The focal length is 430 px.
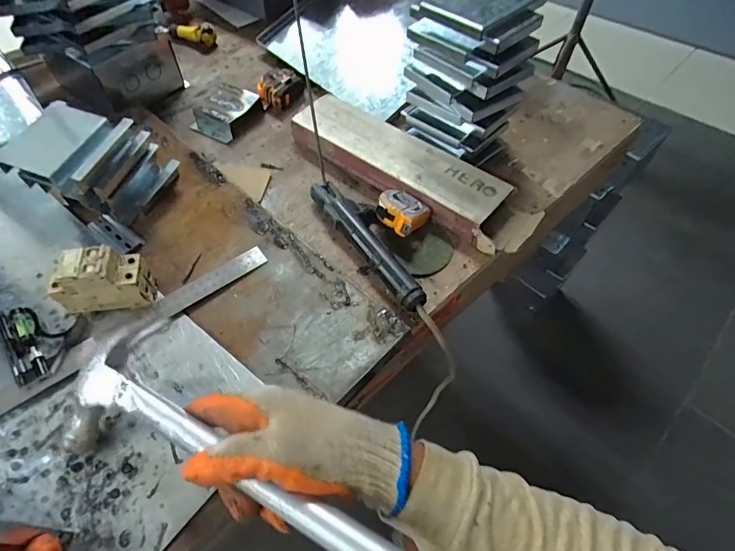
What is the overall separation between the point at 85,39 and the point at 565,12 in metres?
2.191

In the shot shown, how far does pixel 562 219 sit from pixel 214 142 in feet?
2.335

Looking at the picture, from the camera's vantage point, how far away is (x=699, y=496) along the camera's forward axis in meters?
1.179

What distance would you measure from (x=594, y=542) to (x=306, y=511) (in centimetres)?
19.3

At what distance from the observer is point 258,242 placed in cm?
49.2

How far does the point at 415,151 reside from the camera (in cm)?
56.0

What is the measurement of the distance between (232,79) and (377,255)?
0.451m

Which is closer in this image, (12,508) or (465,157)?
(12,508)

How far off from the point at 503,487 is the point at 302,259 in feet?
0.965

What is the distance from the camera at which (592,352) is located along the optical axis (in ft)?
4.013

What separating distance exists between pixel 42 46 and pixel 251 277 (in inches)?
20.19

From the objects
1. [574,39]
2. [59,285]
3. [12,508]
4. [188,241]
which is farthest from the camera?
[574,39]

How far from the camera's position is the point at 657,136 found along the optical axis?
86.7 centimetres

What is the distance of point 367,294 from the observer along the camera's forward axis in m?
0.459

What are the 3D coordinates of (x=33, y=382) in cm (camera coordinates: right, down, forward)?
(-31.6, 10.1, 38.7)

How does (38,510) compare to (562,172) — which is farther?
(562,172)

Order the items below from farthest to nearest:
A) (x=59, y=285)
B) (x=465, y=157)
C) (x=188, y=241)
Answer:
(x=465, y=157), (x=188, y=241), (x=59, y=285)

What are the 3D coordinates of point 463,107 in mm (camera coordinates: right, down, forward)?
(117, -206, 530)

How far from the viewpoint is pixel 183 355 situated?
41.6 centimetres

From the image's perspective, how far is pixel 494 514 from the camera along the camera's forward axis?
293 millimetres

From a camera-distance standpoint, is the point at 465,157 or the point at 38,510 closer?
the point at 38,510

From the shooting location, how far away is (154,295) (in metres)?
0.449

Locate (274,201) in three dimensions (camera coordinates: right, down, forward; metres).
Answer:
(-0.122, -0.097, 0.554)
